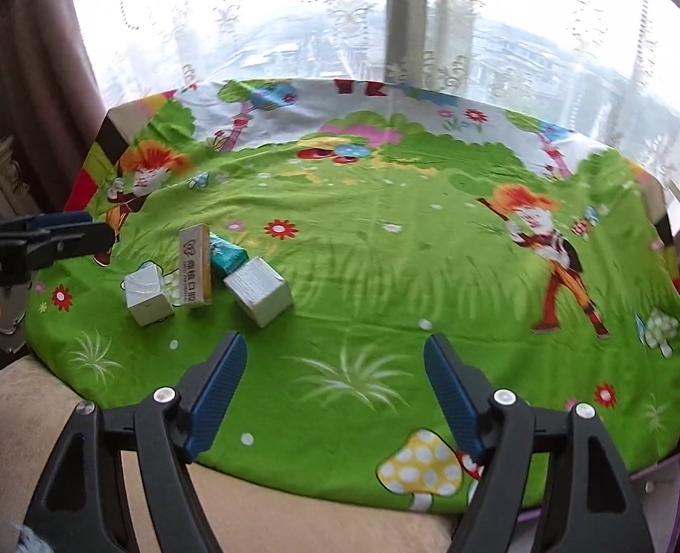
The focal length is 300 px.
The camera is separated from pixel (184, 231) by 272 millimeters.
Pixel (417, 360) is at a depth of 240 millimeters.
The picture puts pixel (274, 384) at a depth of 229 millimeters.
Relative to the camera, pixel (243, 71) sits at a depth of 517 millimeters.
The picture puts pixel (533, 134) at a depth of 453 millimeters.
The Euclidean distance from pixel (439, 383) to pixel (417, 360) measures 148 millimeters.
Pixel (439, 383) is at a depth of 98 millimeters.
